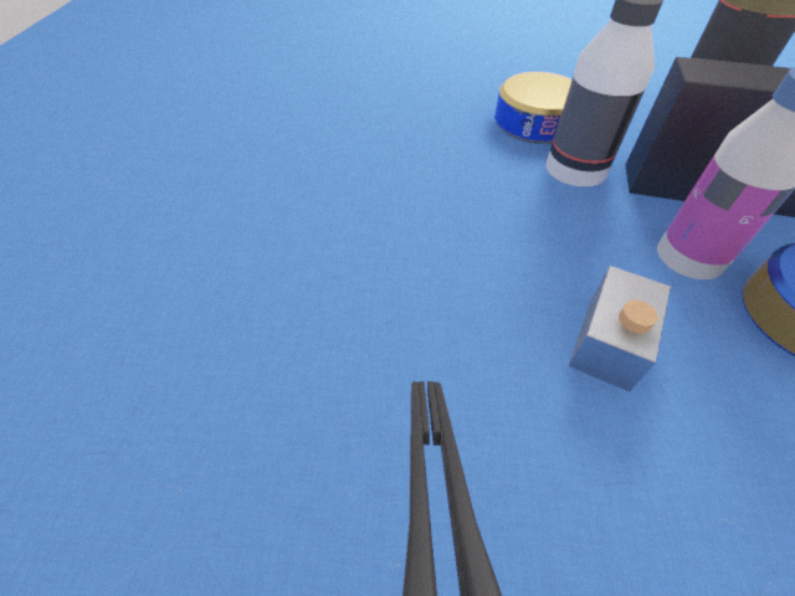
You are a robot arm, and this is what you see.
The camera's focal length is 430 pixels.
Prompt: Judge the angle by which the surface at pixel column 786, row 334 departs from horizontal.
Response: 90 deg

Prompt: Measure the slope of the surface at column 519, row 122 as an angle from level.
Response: 90 deg

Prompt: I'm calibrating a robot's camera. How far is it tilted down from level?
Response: 51 deg

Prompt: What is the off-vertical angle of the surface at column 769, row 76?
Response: 90 deg

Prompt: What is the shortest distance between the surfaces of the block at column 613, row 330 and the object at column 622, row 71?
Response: 0.130 m

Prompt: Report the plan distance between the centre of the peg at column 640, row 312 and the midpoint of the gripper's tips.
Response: 0.147 m

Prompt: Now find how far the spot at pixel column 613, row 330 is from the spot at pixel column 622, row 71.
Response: 0.195 m

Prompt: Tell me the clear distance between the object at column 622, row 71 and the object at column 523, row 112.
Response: 0.013 m

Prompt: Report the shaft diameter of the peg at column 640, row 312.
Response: 0.018 m

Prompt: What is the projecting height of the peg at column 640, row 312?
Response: 0.007 m

